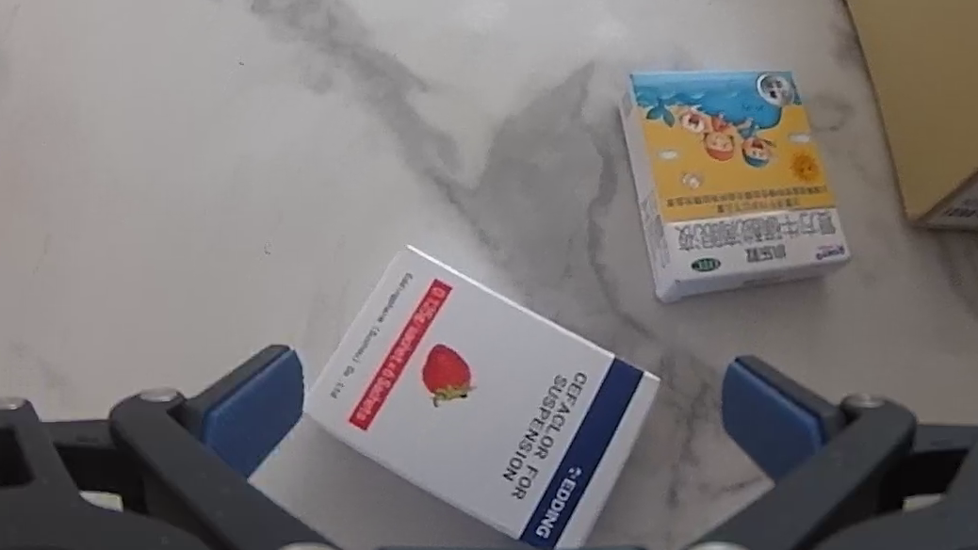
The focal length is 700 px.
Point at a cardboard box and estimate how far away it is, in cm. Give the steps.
Position in the image: (495, 409)
Edge pixels: (347, 329), (616, 474)
Apparent size = sqrt((616 - 347)^2 + (474 - 329)^2) = 306 px
Real size ≈ 8.4 cm
Depth = focal length * real size / apparent size = 700 * 8.4 / 306 = 19.2 cm
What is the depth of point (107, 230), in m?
0.224
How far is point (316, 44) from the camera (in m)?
0.266
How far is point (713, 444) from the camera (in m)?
0.211
